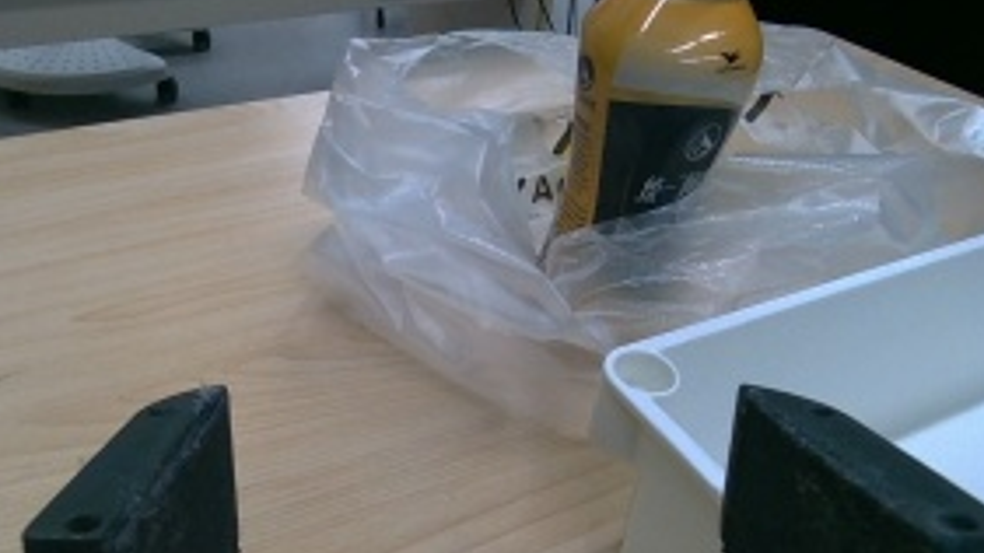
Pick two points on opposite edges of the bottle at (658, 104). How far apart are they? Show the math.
Actual size ~ 5.0 cm
Edge pixels: (577, 93), (733, 116)
Size in pixels = sqrt((733 - 577)**2 + (116 - 93)**2) = 158 px
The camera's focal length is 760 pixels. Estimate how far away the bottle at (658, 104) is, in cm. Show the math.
Distance = focal length * actual size / size in pixels = 760 * 5.0 / 158 = 24.1 cm
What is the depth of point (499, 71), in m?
0.35
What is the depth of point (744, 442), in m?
0.10
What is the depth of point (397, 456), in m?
0.27
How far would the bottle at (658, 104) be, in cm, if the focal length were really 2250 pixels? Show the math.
Distance = focal length * actual size / size in pixels = 2250 * 5.0 / 158 = 71.2 cm
